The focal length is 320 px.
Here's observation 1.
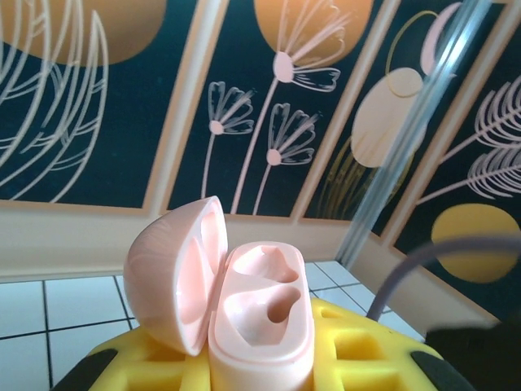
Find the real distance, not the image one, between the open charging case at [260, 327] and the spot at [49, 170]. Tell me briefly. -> Straight line: 481 mm.
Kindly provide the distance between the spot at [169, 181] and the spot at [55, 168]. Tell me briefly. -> roughly 170 mm
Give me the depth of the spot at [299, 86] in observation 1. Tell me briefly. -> The depth is 604 mm.
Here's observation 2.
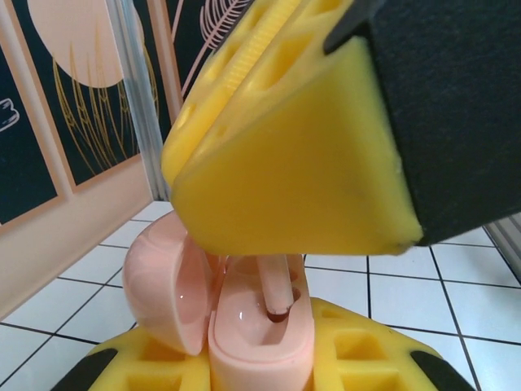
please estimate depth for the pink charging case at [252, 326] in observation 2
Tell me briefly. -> Close to 66 mm.
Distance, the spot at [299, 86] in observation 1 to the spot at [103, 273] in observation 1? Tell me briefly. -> About 481 mm, straight-line.
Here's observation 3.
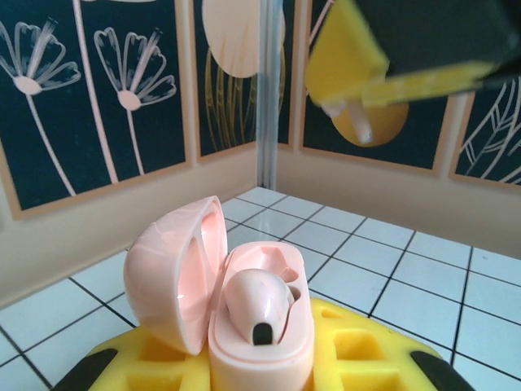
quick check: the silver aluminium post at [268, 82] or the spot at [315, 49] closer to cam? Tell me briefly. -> the spot at [315, 49]
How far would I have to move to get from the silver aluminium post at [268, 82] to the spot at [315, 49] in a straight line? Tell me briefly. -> Straight line: 726 mm.
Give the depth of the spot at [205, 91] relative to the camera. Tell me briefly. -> Looks like 676 mm.
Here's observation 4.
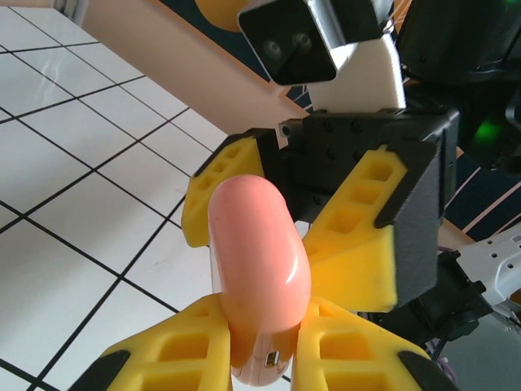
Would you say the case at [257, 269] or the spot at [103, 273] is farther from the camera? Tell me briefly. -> The spot at [103, 273] is the more distant one.
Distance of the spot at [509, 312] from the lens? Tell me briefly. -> Its depth is about 874 mm.
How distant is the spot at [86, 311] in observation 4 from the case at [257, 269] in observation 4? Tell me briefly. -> It comes to 248 mm.
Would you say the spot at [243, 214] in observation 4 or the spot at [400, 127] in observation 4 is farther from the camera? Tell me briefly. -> The spot at [400, 127] in observation 4, by depth.
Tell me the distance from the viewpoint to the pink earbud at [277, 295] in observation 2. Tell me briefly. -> I'd estimate 68 mm.
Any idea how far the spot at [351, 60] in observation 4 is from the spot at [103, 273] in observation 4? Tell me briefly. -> Approximately 267 mm.
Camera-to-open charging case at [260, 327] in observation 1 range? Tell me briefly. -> The depth is 68 mm.
